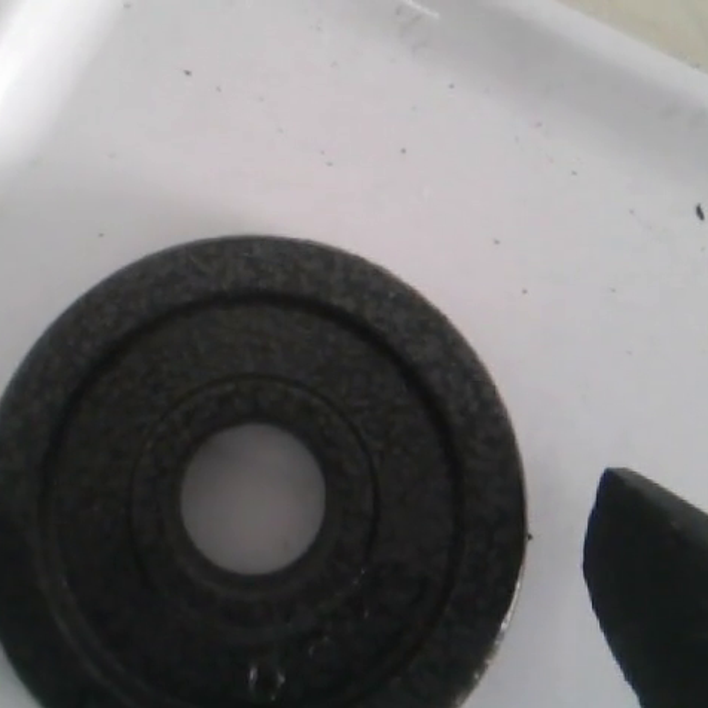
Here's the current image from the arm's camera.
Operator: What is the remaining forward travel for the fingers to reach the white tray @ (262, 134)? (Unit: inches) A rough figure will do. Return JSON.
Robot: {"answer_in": 2}
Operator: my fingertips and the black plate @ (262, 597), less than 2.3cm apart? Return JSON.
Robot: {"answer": true}
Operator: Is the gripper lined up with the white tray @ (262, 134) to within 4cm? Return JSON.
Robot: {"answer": false}
